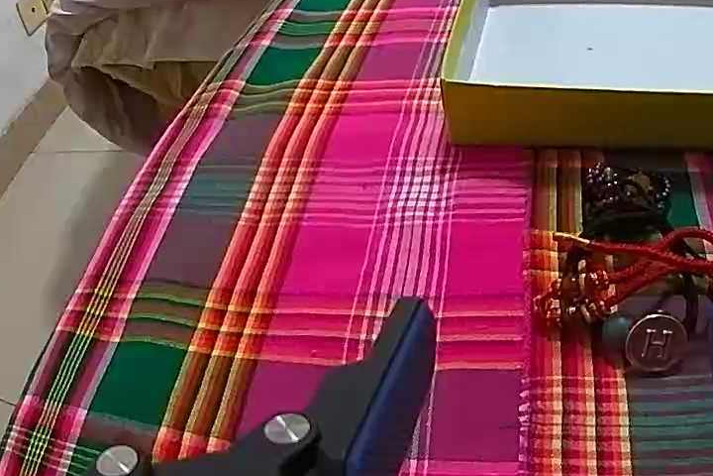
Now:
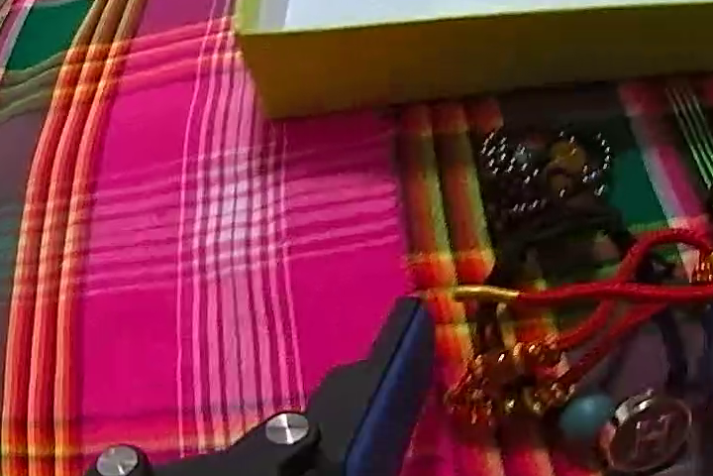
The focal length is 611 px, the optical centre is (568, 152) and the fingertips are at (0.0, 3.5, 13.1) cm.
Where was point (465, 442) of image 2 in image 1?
[539, 332]
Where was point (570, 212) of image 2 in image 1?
[632, 206]
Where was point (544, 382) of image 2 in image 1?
[596, 299]
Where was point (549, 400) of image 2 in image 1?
[596, 311]
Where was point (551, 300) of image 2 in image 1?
[611, 249]
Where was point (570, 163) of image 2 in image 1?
[639, 181]
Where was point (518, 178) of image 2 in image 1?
[604, 185]
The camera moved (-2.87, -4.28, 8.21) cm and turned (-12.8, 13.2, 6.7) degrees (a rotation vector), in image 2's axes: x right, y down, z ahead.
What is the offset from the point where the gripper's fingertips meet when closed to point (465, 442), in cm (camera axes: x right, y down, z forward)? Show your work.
Same point in image 1: (539, 332)
Lens distortion: too large to triangulate
Estimated depth ≈ 12.0 cm
Right of the camera ≈ -2.2 cm
Down from the camera ≈ 6.3 cm
Offset = (right, down, depth) − fingertips = (-2.2, 6.3, 12.0) − (0.0, 3.5, 13.1) = (-2.2, 2.8, -1.1) cm
Is that point where the fingertips would close? no
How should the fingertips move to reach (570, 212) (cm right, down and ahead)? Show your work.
Same point in image 1: (632, 206)
Lens distortion: small
Corrected for the turn = (632, 206) rotated by (12.8, -13.2, -6.7) degrees = (488, 69)
Parallax in y = 69 − 212 = -143 px
Pixels from centre = 69 − 152 = -83 px
Depth = (focal length × move down − pixels from centre × move ahead) / parallax = (611 × (-4.28) − (-83) × 8.21) / (-143) = (-2615.08 − (-681.43)) / (-143) = -1933.65 / (-143) = 13.5 cm
Right of the camera = (x − centre x) × depth / focal length = (570 − 568) × 13.5 / 611 = 0.0 cm
Down from the camera = (y − centre y) × depth / focal length = (212 − 152) × 13.5 / 611 = 1.3 cm
Offset = (right, down, depth) − fingertips = (0.0, 1.3, 13.5) − (0.0, 3.5, 13.1) = (0.0, -2.2, 0.4) cm
Is that point where the fingertips would close? no
